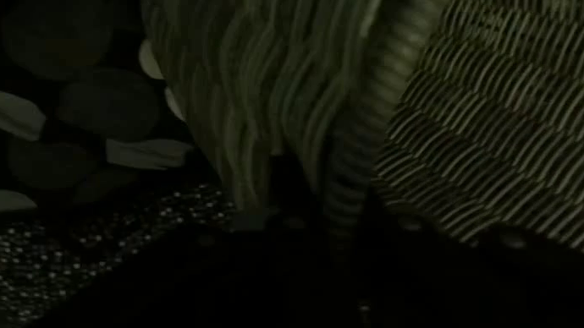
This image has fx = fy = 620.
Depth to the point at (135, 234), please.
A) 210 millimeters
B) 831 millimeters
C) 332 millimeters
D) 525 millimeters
D
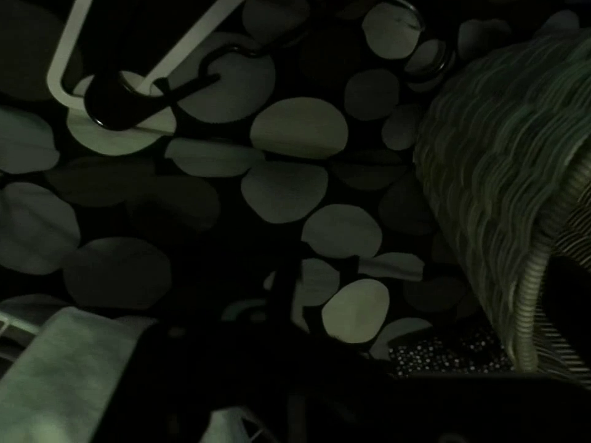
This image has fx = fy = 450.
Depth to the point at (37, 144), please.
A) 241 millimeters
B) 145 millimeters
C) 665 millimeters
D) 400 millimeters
D
